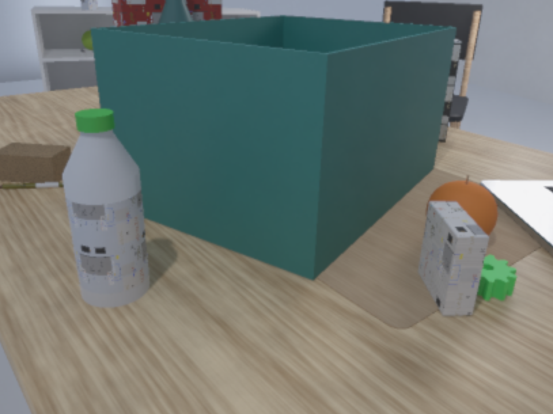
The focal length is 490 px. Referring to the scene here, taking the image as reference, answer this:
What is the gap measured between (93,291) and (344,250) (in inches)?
10.30

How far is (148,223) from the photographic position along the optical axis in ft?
1.976

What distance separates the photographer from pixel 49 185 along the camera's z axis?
68.9 cm

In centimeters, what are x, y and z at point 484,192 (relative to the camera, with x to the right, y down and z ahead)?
(22.9, -1.7, 53.9)

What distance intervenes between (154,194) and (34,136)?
45.8cm

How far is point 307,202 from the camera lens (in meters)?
0.464

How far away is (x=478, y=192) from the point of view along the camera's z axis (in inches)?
21.08

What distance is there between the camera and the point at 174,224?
0.583 m

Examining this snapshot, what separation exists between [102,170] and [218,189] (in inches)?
5.75

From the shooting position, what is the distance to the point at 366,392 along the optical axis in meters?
0.364

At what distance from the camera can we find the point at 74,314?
0.439 metres

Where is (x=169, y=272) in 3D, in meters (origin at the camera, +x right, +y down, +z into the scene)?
(-0.110, 0.066, 0.505)

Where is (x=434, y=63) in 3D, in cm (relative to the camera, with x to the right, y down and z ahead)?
(21.2, -19.4, 65.6)

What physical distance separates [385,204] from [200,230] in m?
0.237

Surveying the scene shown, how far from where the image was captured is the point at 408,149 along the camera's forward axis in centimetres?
65.4

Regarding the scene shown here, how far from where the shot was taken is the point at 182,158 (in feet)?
1.762
